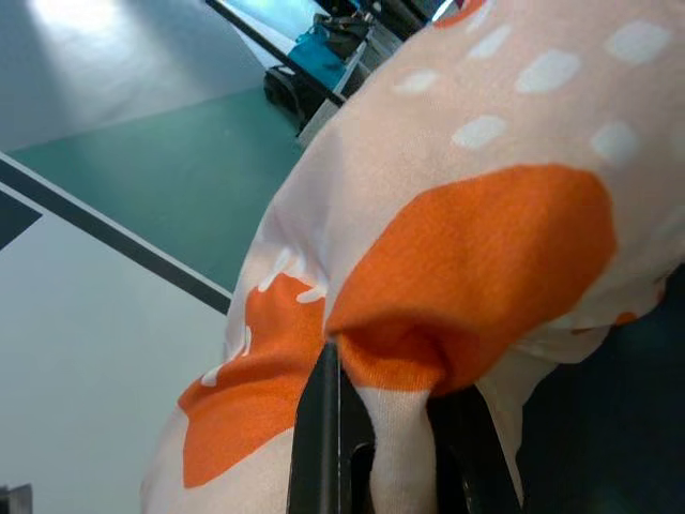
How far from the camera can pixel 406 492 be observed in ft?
0.21

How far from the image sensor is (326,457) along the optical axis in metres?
0.06

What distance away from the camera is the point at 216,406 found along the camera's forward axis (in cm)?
13.0

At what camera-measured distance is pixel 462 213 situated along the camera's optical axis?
0.07 m

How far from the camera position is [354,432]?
0.06m

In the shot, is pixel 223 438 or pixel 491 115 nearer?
pixel 491 115

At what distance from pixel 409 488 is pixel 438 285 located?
0.100 ft

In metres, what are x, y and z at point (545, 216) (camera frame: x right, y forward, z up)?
(0.030, 0.063, 0.005)

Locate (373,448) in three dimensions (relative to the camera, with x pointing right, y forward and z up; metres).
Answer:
(0.005, 0.064, -0.029)

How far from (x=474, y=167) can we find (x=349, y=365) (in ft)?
0.12

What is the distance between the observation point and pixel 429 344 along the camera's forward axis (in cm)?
6.7

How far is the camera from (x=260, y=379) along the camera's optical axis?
0.13 meters

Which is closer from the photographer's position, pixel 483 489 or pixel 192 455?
pixel 483 489

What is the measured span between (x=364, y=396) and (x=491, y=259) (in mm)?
29

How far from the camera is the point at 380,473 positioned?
0.06 meters

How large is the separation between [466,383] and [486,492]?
0.051 ft

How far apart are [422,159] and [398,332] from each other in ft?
0.10

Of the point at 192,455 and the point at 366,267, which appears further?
the point at 192,455

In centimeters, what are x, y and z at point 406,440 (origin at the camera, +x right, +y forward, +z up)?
(1.0, 6.5, -2.8)

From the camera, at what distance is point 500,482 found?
0.213 ft
